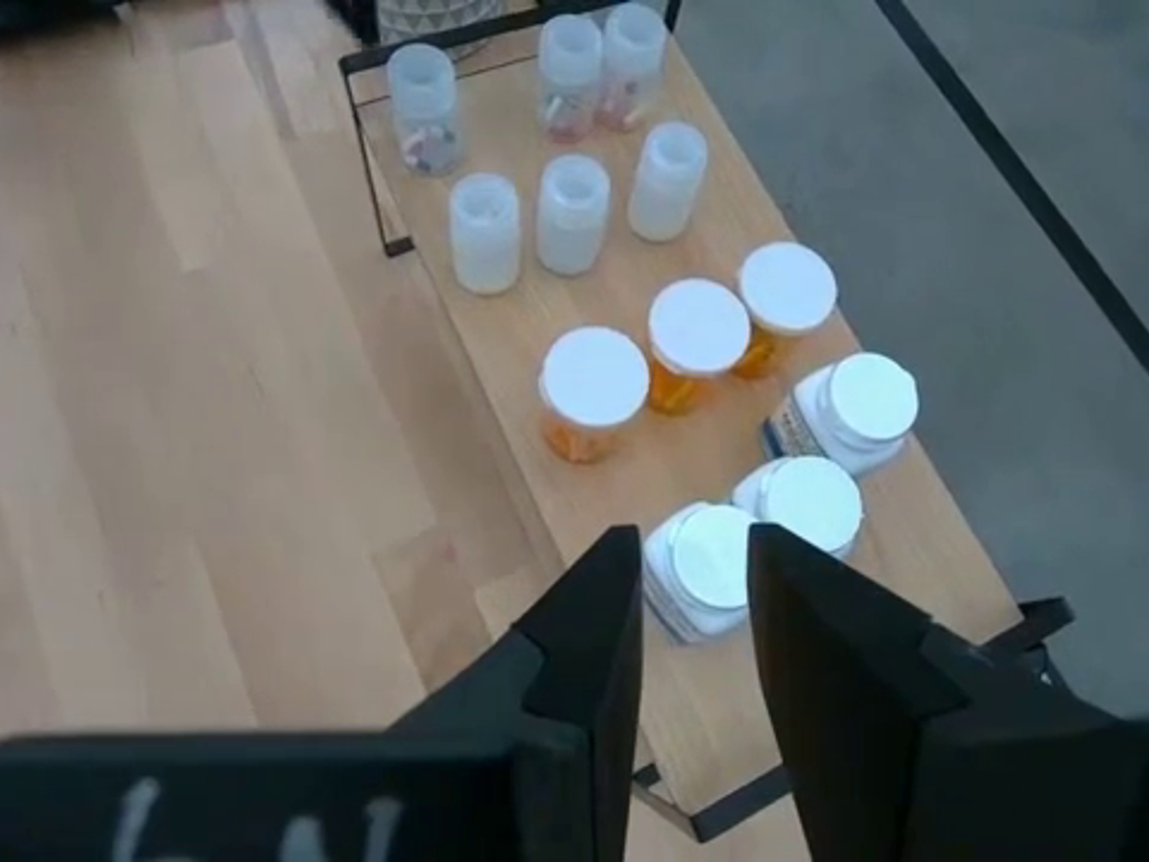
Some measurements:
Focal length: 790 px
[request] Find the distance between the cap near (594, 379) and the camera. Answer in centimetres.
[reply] The camera is 32.6 cm from the cap near (594, 379).
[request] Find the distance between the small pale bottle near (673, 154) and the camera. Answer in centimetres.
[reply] The camera is 38.5 cm from the small pale bottle near (673, 154).
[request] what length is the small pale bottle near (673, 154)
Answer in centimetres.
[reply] I'd guess 6.1 cm.
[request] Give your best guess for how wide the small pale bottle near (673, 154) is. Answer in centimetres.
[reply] Roughly 3.1 cm.
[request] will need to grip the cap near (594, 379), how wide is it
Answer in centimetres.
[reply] Something like 4.3 cm.
